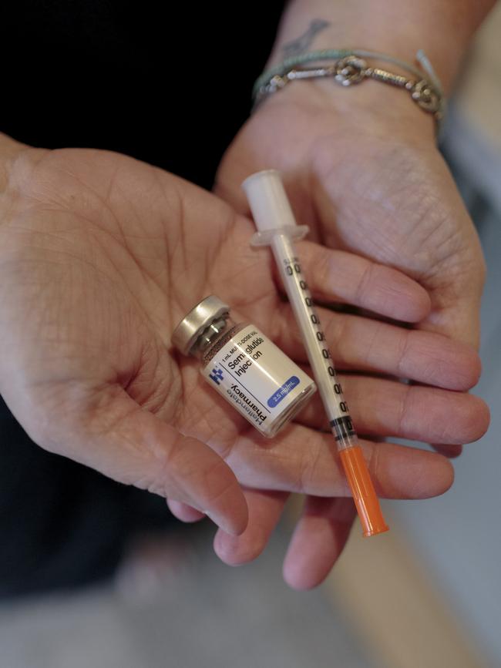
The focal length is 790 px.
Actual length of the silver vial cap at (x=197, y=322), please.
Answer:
2.0 centimetres
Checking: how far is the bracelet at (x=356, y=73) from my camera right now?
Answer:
29.2 centimetres
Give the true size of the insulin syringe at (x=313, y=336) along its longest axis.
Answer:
12.2 centimetres
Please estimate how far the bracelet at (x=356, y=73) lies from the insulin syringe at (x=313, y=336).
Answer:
10.6 centimetres
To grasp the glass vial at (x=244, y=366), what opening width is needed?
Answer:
2.1 centimetres
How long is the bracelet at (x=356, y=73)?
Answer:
6.4 centimetres
